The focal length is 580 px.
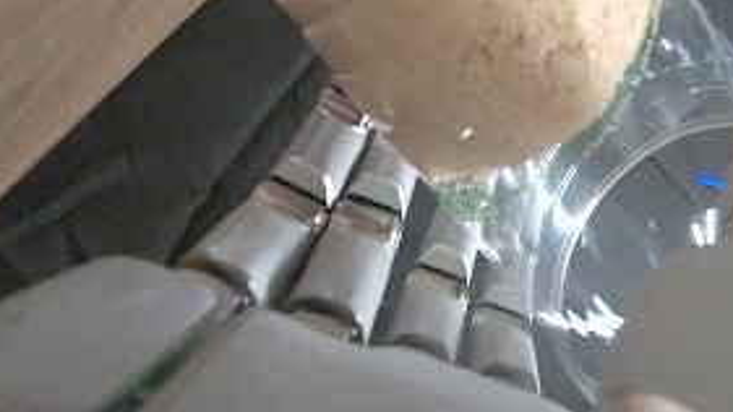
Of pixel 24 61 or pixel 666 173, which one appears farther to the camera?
pixel 24 61

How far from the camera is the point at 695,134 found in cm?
10.0

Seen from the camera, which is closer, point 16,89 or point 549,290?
point 549,290

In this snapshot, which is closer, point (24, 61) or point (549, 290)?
point (549, 290)

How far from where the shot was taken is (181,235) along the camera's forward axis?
0.475 meters

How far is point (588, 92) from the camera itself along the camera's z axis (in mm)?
97

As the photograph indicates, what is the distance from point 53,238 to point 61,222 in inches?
0.43

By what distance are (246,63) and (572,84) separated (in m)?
0.428

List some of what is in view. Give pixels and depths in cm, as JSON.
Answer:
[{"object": "cup wall", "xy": [622, 118], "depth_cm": 9.9}]

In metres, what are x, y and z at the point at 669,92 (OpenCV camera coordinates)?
(0.056, -0.020, 0.098)

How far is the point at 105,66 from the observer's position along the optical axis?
16.50 inches

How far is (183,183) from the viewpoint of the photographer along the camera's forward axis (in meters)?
0.480

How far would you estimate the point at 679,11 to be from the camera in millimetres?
98

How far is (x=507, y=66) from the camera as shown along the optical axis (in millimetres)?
96

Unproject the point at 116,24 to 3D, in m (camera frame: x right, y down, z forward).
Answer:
(-0.145, -0.101, 0.394)

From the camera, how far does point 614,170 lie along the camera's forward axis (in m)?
0.102

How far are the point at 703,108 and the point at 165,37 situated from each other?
0.450m

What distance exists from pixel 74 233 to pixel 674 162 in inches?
17.55
